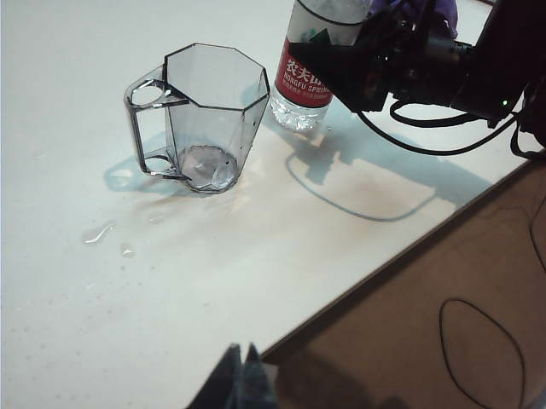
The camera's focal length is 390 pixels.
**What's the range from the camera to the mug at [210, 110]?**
27.7 cm

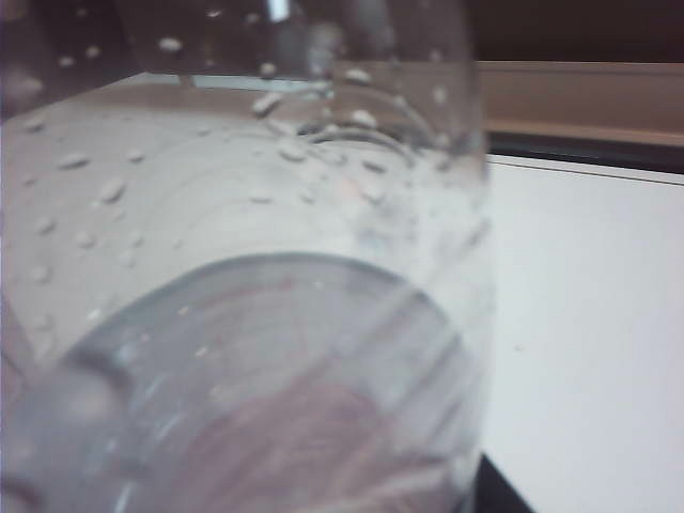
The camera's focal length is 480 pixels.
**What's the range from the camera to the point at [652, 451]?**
18.0 cm

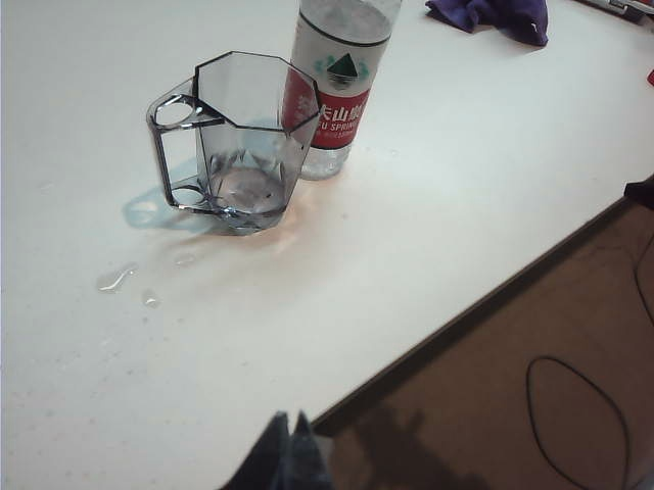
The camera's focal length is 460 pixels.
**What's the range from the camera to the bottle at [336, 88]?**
32.8 cm

